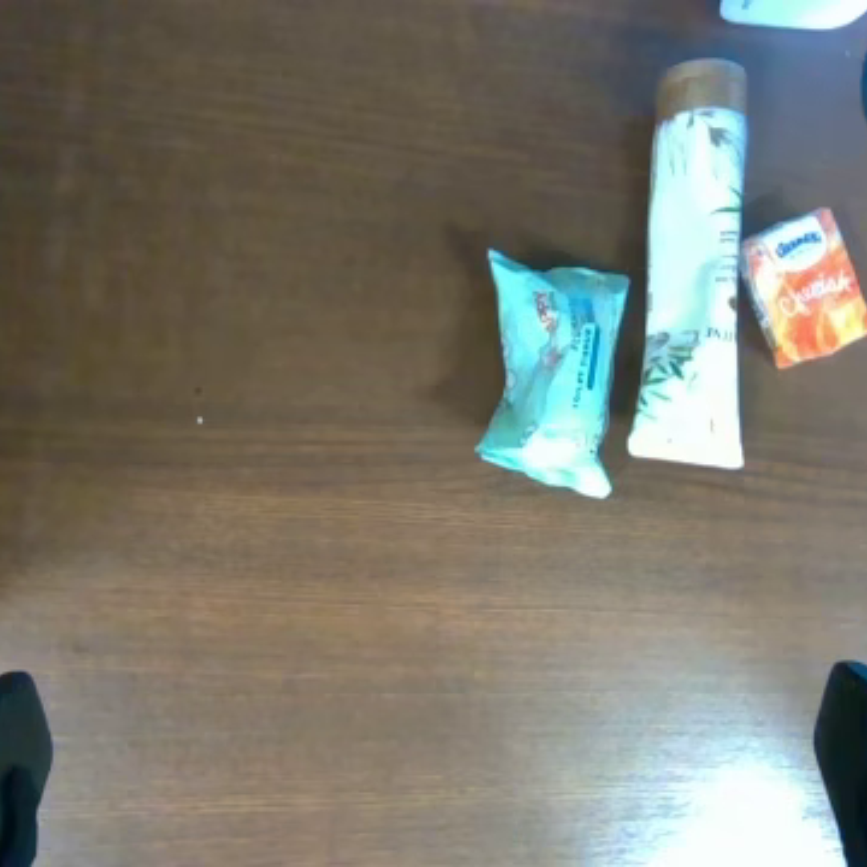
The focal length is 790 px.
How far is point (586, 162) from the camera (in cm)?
45.0
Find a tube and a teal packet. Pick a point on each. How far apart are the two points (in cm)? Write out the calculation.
Tube: at (689, 396), depth: about 40.0 cm
Teal packet: at (562, 304), depth: about 40.0 cm
Gap in the image plane: about 8.0 cm
Depth gap = 40.0 - 40.0 = 0.0 cm
Straight-line distance = sqrt(gap in the image plane^2 + depth gap^2) = sqrt(8.0^2 + 0.0^2) = 8.0 cm
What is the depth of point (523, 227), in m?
0.443
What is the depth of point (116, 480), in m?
0.408
